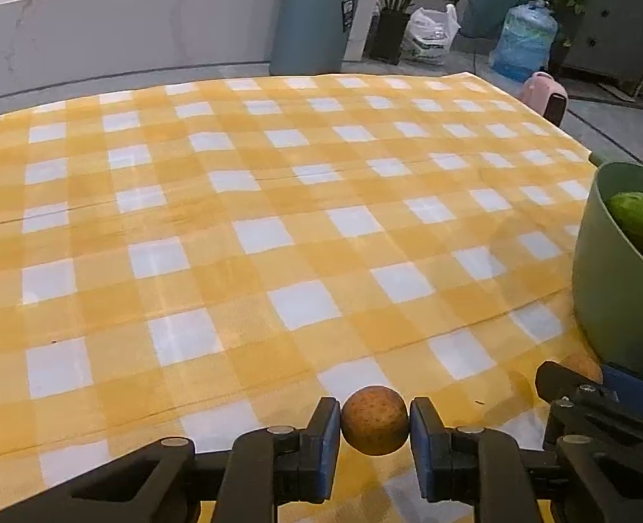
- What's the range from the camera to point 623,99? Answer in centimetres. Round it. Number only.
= 261
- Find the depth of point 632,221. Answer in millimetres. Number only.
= 258
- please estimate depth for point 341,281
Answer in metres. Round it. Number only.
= 0.26
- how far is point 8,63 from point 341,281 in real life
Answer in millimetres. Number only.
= 1456
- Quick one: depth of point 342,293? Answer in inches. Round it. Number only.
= 10
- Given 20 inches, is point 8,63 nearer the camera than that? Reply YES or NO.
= NO
